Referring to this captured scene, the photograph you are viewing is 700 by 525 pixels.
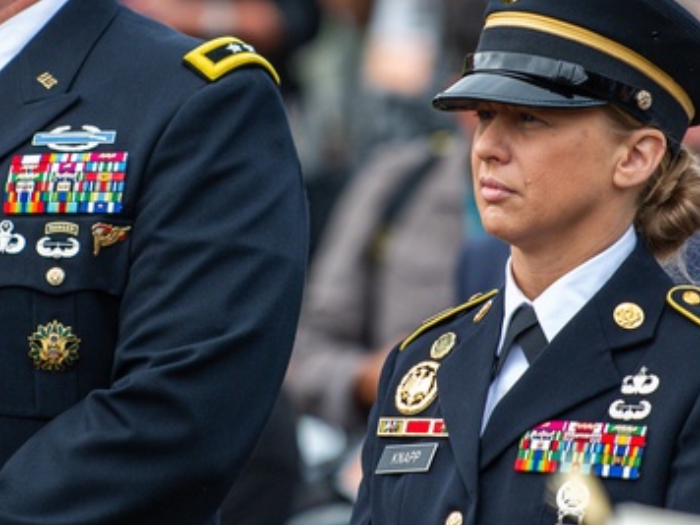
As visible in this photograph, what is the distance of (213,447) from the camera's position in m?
8.76

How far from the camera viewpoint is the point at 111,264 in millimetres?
8936

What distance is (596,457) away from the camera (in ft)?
27.9

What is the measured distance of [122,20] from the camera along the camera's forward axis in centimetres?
952

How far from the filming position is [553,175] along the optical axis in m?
8.89

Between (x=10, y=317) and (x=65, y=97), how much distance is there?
0.48 meters

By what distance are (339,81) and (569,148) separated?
1176 cm

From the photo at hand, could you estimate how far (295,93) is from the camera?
17.2 metres

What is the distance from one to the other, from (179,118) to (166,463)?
2.25 feet

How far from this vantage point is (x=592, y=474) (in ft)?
27.9

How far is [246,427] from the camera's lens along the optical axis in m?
8.89

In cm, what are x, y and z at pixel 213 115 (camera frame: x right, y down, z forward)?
(-23, -24, 915)

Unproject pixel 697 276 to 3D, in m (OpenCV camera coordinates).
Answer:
(0.62, 0.02, 9.96)

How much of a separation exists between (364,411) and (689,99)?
4831 millimetres

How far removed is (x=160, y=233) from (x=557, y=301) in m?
0.65

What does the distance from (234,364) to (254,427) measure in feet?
0.51

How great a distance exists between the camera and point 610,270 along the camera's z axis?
29.4ft

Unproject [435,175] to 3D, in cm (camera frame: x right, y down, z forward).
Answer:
(22, -22, 1438)
